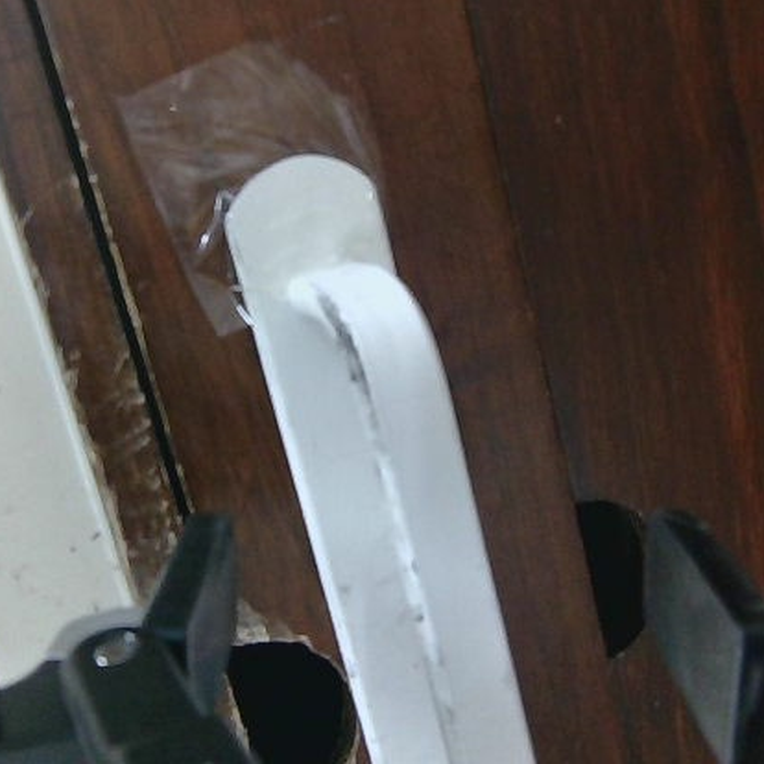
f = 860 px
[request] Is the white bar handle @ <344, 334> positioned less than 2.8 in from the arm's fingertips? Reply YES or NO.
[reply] YES.
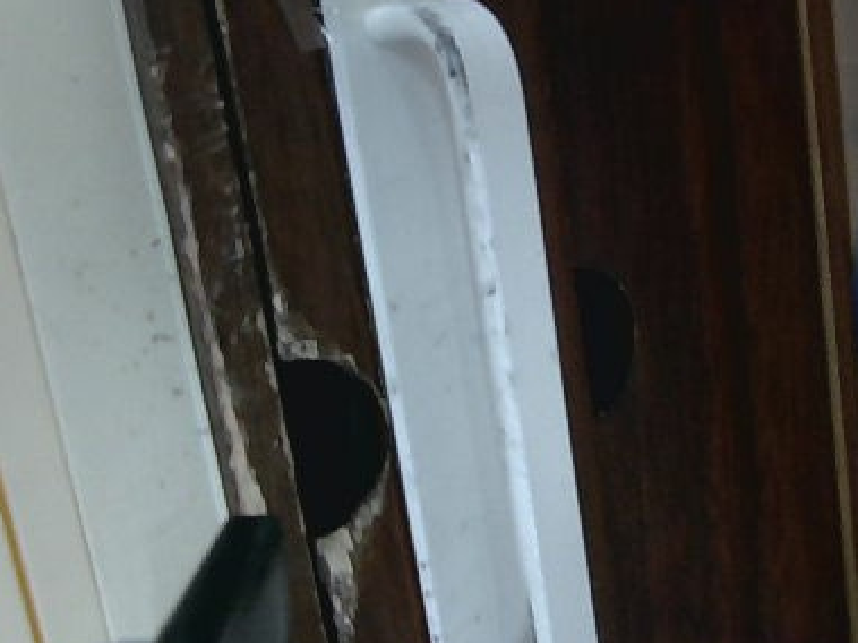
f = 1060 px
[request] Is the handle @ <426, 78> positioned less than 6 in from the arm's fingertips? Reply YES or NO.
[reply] YES.
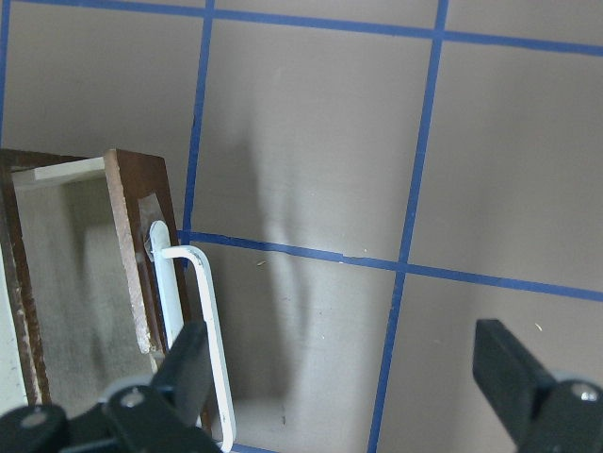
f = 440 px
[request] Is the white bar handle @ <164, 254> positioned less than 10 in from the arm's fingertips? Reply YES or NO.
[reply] YES.
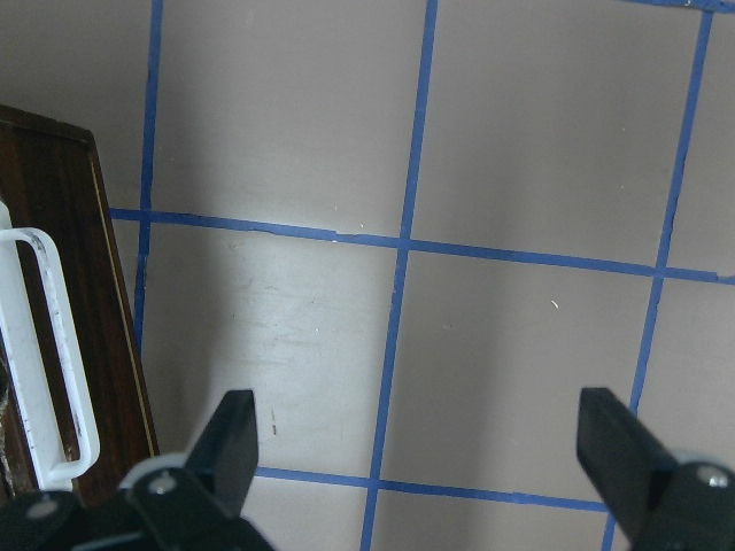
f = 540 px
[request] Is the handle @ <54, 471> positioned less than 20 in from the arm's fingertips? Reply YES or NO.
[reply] YES.
